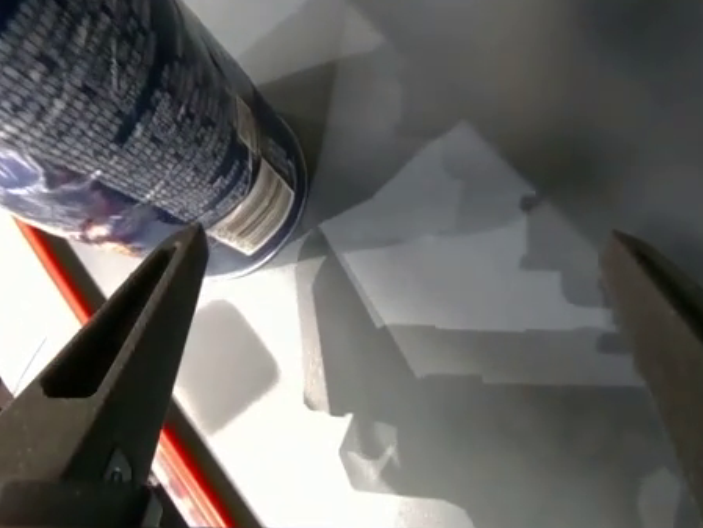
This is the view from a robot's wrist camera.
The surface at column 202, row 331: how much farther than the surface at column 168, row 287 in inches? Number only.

3.6

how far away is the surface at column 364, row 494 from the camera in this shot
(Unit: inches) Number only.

6.8

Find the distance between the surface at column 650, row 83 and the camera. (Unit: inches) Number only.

7.1

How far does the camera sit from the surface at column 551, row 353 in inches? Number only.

6.7

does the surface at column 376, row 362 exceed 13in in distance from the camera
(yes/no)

No

